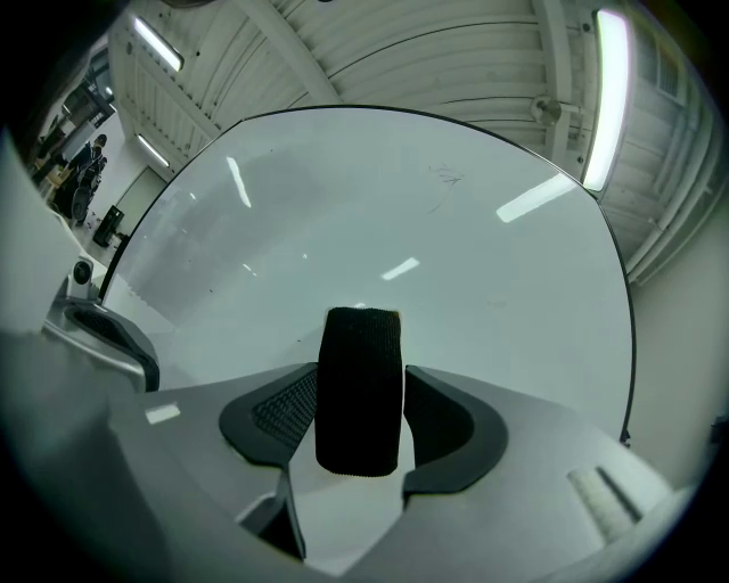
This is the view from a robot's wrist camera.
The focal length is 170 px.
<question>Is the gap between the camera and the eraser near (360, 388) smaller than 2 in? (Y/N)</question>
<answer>N</answer>
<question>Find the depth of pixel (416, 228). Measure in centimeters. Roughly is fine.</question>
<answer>I'd estimate 16 cm.</answer>
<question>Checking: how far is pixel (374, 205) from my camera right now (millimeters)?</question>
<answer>It's about 177 mm away.</answer>
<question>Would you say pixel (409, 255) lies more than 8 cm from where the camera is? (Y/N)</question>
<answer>Y</answer>
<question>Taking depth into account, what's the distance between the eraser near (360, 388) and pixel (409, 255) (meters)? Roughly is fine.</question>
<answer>Roughly 0.12 m in a straight line.</answer>
